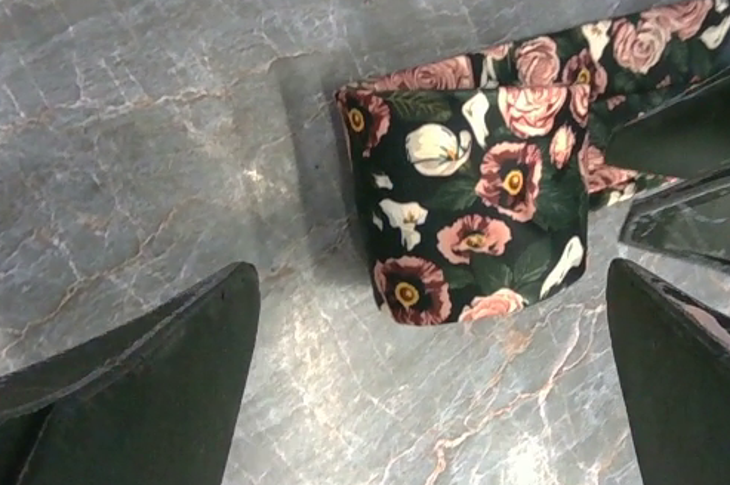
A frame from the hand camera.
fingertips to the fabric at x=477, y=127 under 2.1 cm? no
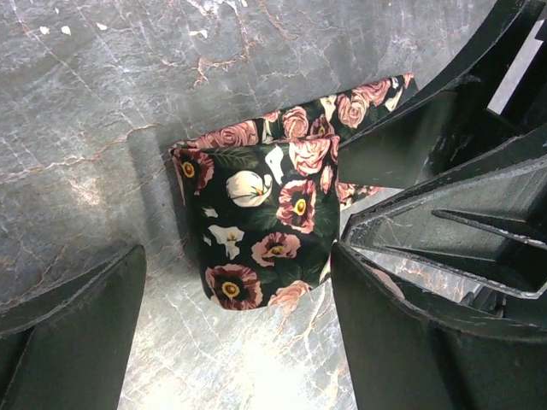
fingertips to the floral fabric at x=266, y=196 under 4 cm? yes
